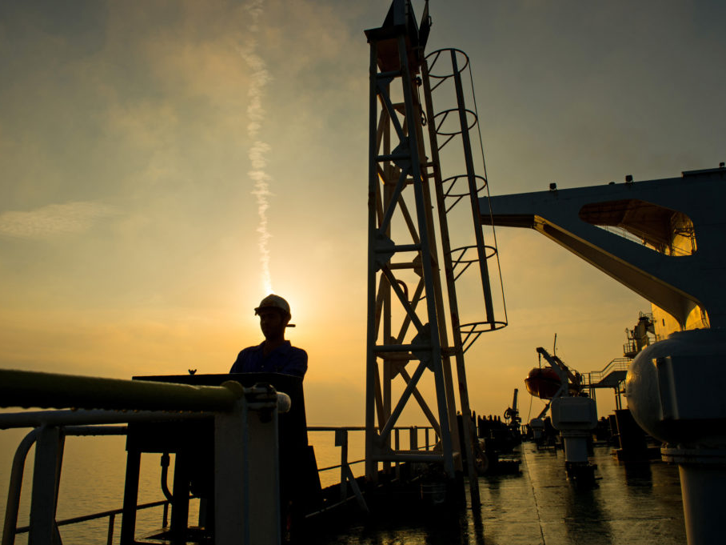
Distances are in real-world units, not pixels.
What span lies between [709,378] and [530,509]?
5.73 m

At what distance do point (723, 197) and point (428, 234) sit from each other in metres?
16.6

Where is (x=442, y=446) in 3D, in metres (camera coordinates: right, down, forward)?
(1.05, 2.30, 6.88)

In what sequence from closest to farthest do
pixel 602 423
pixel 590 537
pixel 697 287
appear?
pixel 590 537 → pixel 697 287 → pixel 602 423

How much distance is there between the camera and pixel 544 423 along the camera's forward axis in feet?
92.8

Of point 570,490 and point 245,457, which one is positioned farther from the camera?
point 570,490

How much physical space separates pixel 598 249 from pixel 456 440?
14.3 m

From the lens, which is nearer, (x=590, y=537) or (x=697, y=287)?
(x=590, y=537)

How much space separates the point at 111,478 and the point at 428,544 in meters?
75.6

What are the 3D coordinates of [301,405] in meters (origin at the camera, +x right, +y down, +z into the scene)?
(-0.31, 0.66, 2.60)

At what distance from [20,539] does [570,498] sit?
27.6 metres

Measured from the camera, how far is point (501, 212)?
72.1ft

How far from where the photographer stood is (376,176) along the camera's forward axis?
27.0 ft

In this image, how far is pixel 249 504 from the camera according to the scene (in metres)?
1.31

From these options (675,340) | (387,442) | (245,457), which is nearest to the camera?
(245,457)

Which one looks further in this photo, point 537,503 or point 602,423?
point 602,423

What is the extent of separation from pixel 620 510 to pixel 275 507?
274 inches

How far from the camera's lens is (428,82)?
9.92 metres

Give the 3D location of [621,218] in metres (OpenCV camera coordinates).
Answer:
(11.55, -2.40, 23.30)

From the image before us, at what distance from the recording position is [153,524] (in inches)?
1004

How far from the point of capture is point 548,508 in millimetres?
7145

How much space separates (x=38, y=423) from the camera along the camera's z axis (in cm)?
191

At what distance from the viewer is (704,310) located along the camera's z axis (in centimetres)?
1892
